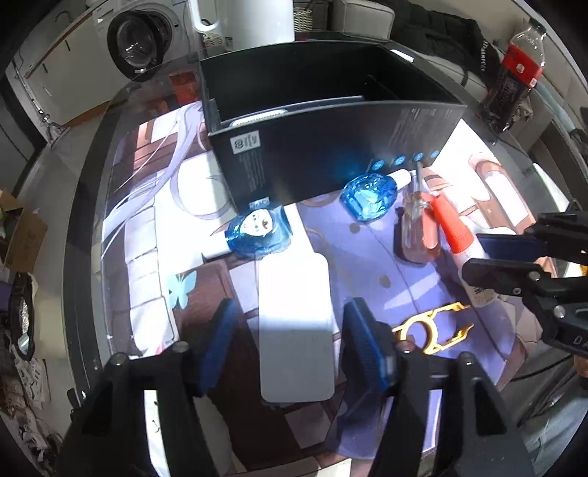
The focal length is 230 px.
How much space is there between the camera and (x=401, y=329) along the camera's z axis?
0.116 meters

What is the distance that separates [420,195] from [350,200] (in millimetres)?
48

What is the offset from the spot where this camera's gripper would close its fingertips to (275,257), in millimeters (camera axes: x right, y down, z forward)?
(-10, -27, 6)

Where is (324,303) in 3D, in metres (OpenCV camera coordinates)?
(0.018, 0.033, 0.122)

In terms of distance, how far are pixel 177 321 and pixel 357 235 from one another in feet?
0.416

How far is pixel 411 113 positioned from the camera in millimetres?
102

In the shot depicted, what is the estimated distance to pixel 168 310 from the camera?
0.123 meters

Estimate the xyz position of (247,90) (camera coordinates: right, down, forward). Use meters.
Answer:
(-0.039, -0.133, 0.160)

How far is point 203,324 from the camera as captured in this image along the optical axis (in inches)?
4.75

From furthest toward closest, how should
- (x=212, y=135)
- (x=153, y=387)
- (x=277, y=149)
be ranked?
(x=277, y=149) > (x=212, y=135) > (x=153, y=387)

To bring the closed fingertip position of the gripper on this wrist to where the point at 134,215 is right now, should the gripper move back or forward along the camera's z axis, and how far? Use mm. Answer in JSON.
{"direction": "forward", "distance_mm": 20}

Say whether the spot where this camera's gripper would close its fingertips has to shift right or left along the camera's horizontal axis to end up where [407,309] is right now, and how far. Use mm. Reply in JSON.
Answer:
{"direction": "right", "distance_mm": 72}

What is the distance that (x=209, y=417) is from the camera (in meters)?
0.097

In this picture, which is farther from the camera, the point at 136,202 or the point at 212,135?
the point at 136,202

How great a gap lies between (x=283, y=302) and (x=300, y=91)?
7.48 inches

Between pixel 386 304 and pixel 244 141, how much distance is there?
0.118m

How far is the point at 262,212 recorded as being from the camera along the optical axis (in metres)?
0.129

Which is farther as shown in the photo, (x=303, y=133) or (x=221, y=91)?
(x=221, y=91)

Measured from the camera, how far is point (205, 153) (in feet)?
0.569

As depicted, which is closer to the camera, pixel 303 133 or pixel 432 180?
pixel 303 133

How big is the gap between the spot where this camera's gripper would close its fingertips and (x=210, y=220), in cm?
7.8

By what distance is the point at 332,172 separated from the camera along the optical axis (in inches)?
5.28

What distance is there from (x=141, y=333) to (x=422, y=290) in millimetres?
187

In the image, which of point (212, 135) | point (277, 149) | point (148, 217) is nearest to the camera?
point (212, 135)

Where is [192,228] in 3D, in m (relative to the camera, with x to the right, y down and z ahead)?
(-0.070, -0.011, 0.145)

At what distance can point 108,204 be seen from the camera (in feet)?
0.513

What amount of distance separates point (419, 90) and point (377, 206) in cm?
11.7
